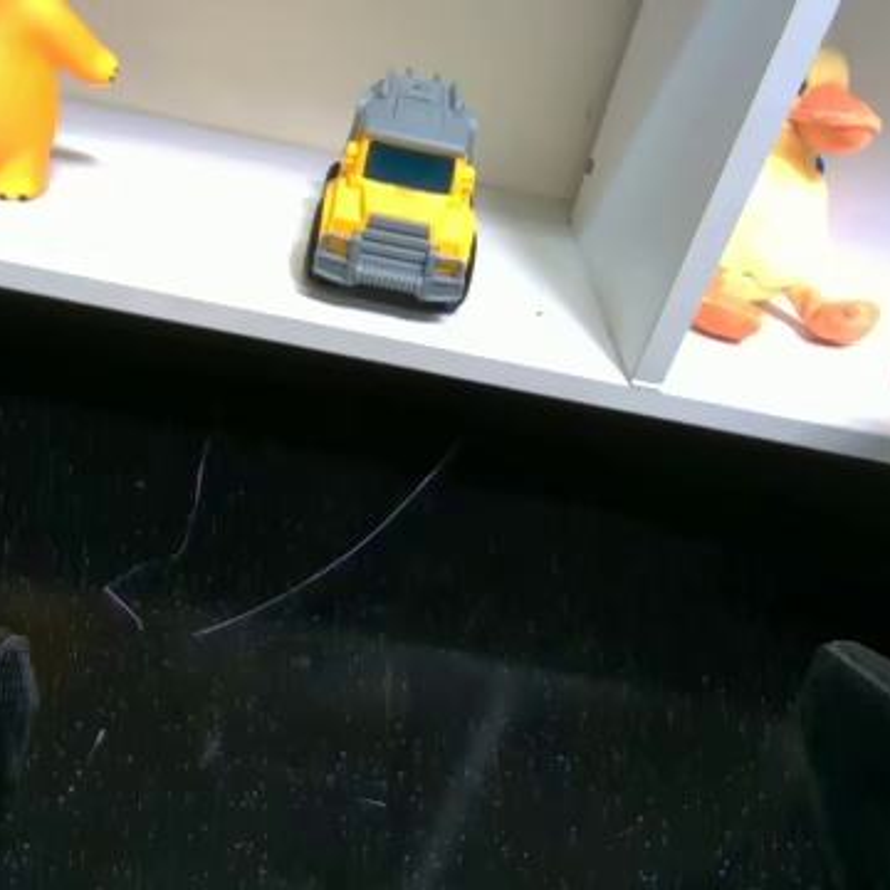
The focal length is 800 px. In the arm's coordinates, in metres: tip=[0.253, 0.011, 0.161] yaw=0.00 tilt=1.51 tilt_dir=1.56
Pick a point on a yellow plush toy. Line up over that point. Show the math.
Yellow plush toy: pixel (777, 250)
Where the gripper would land: below the picture
Offset right in the picture: about 0.160 m
Offset up in the picture: about 0.285 m
Picture right, in the arm's axes = (cos(yaw), sin(yaw)) = (cos(0.00), sin(0.00)) = (1.000, 0.000)
Picture up, in the arm's axes = (-sin(yaw), cos(yaw)) = (0.000, 1.000)
Move = offset right * picture right + offset up * picture up = 0.160 * (1.000, 0.000) + 0.285 * (0.000, 1.000) = (0.160, 0.285) m
New position = tip + move = (0.253, 0.011) + (0.160, 0.285) = (0.413, 0.296) m
Length of the move = sqrt(0.160^2 + 0.285^2) = 0.327 m
Lined up already (within 0.02 m)? 0.327 >= 0.02, so no
